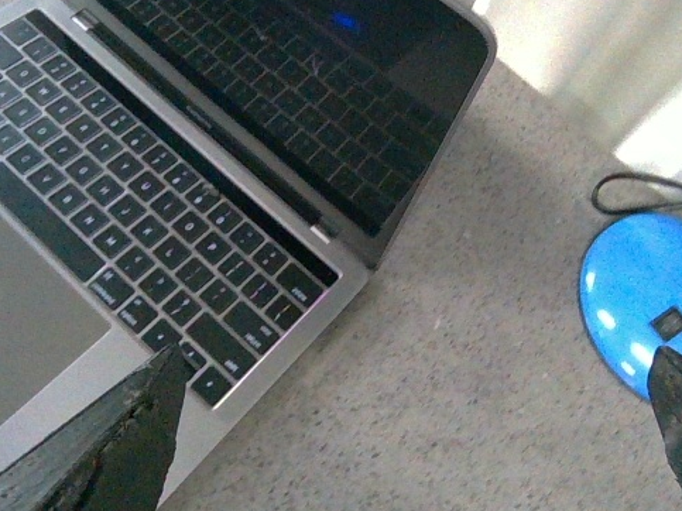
(1) The laptop is how far from the camera?
(A) 0.040 metres (B) 0.173 metres (C) 0.083 metres (D) 0.359 metres
Solution: D
(2) Is the laptop left or right of the robot hand?
(A) right (B) left
Solution: B
